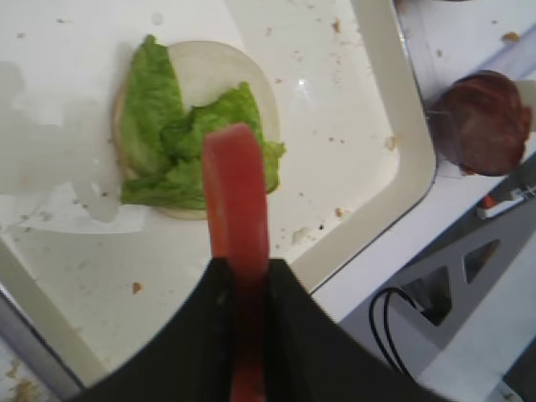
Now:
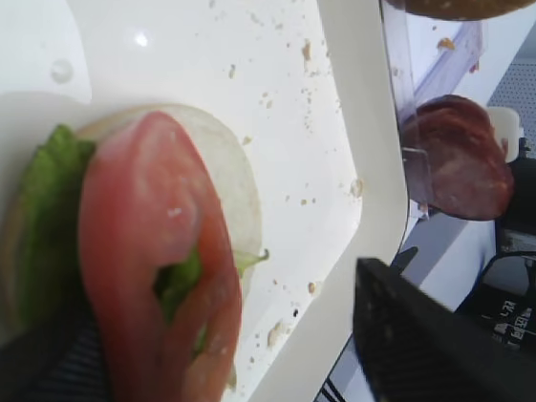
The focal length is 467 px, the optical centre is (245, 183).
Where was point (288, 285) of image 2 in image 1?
[314, 202]
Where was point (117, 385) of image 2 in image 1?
on the gripper
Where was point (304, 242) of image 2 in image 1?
[333, 172]
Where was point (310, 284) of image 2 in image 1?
[338, 209]
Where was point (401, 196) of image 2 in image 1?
[428, 150]
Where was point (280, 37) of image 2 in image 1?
[311, 14]
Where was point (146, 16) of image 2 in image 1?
out of view
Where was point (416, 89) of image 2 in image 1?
[469, 72]
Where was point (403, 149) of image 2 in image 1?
[431, 111]
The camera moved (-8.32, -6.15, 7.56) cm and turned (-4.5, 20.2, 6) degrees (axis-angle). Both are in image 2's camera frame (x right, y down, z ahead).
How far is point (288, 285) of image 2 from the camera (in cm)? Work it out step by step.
Match in image 1: (314, 202)
Lens distortion: small
Without the rotation = (314, 202) rotated by (4.5, -20.2, -6) degrees = (147, 166)
Disparity in x = 147 - 288 = -141 px
Pixels from centre = 147 - 245 = -98 px
Depth = (focal length * move right - pixels from centre * move ahead) / disparity = (467 * (-8.32) - (-98) * 7.56) / (-141) = (-3885.44 - (-740.88)) / (-141) = -3144.56 / (-141) = 22.3 cm
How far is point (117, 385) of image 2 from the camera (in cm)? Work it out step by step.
Match in image 1: it moves with the camera, so can't triangulate
Depth ~ 10.0 cm
